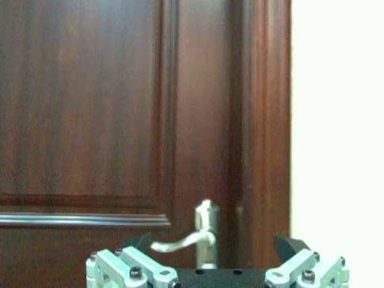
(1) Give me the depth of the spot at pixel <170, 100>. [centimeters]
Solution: ~49.7 cm
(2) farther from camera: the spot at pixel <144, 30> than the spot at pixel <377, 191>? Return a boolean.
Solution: true
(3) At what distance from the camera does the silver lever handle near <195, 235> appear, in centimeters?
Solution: ~45.3 cm
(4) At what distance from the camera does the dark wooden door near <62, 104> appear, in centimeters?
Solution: ~48.8 cm
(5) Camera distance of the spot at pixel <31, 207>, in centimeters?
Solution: ~47.4 cm
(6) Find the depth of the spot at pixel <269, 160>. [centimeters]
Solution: ~38.6 cm
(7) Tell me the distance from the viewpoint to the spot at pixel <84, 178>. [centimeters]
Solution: ~48.1 cm
